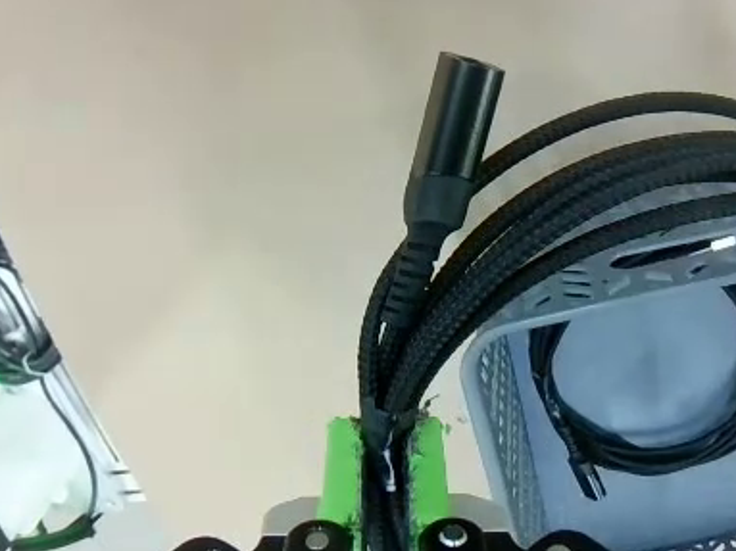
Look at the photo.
What's the z-distance of the spot at pixel x=525, y=246 from the camera? A rough figure will do. -> 131 millimeters.
Estimate the true distance between the spot at pixel x=106, y=60 and the spot at pixel x=633, y=381. A rough figure will do. -> 367 millimeters.
Give an estimate of the distance between the spot at pixel x=323, y=363 and the spot at pixel x=85, y=492. A rough figure will do. -> 451 millimeters.
What's the range from the camera to the spot at pixel x=364, y=242? A rough figure will do. -> 393 millimeters.
Tell me the distance from the camera to the spot at pixel x=216, y=150. A rough figure will do. -> 379 millimeters.
What is the true 3D distance from the spot at pixel x=525, y=246 to the spot at pixel x=364, y=242? A rough figure will do. -> 265 millimeters.
